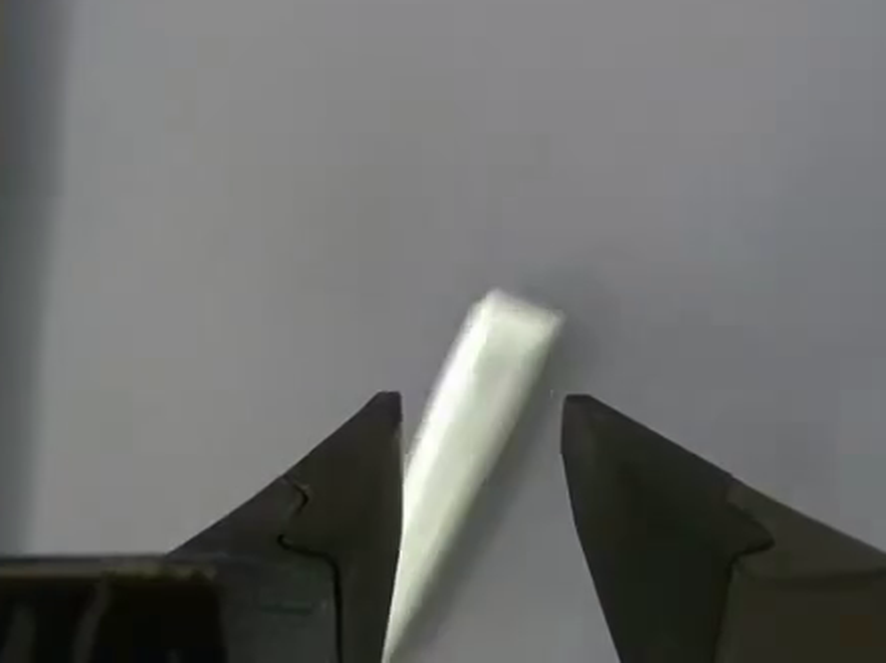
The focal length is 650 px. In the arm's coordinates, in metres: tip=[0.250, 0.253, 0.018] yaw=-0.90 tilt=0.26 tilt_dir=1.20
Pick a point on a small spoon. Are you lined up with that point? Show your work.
Small spoon: at (463, 422)
Spot straight below the gripper: (491, 394)
Offset right in the picture ≈ -0.006 m
Offset up in the picture ≈ -0.006 m
Picture right, in the arm's axes = (cos(yaw), sin(yaw)) = (cos(-0.90), sin(-0.90)) = (0.622, -0.783)
Picture up, in the arm's axes = (-sin(yaw), cos(yaw)) = (0.783, 0.622)
Move = offset right × picture right + offset up × picture up = -0.006 × (0.622, -0.783) + (-0.006) × (0.783, 0.622) = (-0.008, 0.001) m
New position = tip + move = (0.250, 0.253) + (-0.008, 0.001) = (0.242, 0.254) m
Distance to move = √((-0.008)² + 0.001²) = 0.008 m
Lined up (within 0.02 m)? 0.008 < 0.02, so yes
